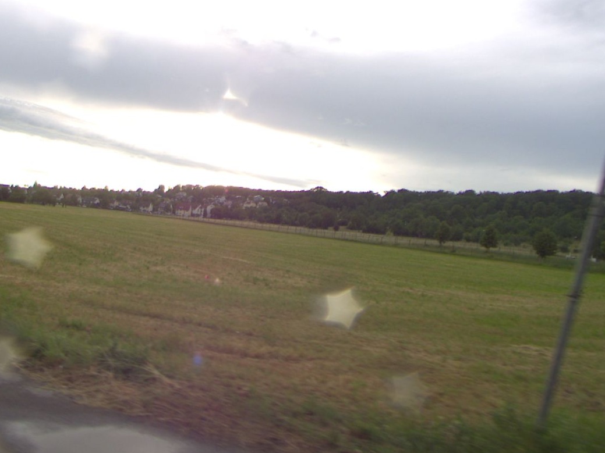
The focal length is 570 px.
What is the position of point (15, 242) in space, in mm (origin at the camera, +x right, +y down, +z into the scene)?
(-13861, 711, 25982)

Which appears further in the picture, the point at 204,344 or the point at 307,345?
the point at 307,345

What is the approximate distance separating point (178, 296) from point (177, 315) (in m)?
2.71

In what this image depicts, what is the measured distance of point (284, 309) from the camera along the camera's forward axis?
38.1ft

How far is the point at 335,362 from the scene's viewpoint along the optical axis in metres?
7.38

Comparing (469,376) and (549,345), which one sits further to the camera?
(549,345)

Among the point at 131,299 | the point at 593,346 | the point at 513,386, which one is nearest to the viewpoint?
the point at 513,386

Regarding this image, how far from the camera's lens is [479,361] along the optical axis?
863 centimetres

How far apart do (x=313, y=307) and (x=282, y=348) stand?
4.73 meters

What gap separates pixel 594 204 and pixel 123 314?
260 inches

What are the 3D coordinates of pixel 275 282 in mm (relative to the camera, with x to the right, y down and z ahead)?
(-1055, 1961, 20898)

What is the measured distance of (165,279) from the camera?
56.1 feet

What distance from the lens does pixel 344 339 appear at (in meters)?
8.82

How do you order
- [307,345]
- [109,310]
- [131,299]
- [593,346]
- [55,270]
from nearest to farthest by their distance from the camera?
[307,345] < [109,310] < [131,299] < [593,346] < [55,270]

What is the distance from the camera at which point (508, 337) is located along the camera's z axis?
11593 mm

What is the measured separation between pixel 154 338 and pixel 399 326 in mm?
5481

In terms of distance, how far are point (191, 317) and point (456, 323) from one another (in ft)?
20.8

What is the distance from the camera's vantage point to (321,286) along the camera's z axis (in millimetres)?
21029

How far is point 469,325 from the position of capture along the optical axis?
12580 mm

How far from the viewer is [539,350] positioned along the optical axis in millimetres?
10339

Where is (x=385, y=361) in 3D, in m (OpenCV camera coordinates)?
(1.03, 1.70, 7.67)

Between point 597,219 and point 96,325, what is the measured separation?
228 inches
